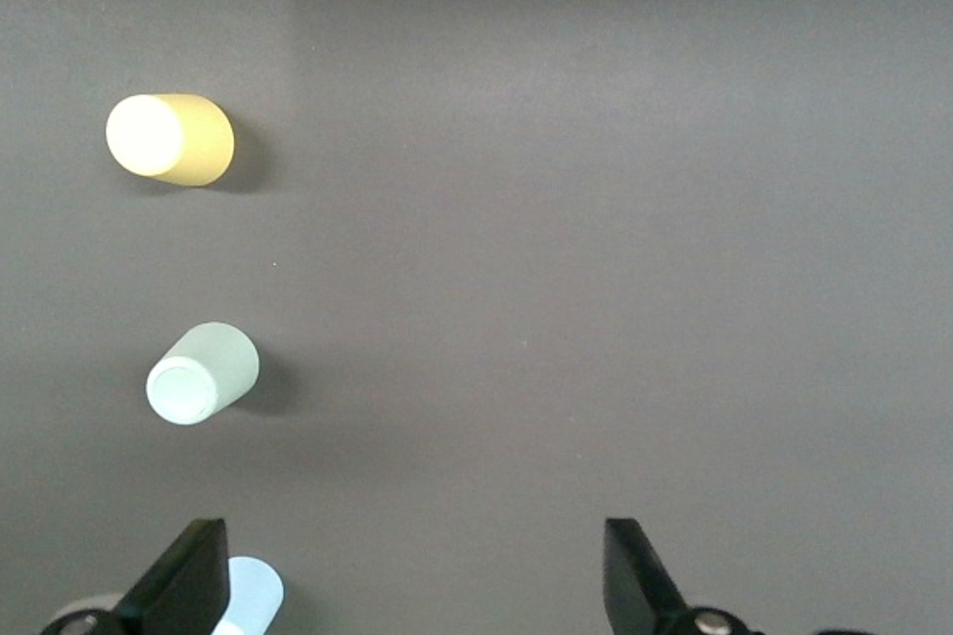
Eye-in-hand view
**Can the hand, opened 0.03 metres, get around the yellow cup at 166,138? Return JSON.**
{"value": false}

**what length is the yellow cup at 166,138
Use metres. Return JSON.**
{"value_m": 0.100}

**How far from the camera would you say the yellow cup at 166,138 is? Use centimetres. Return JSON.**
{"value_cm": 45.9}

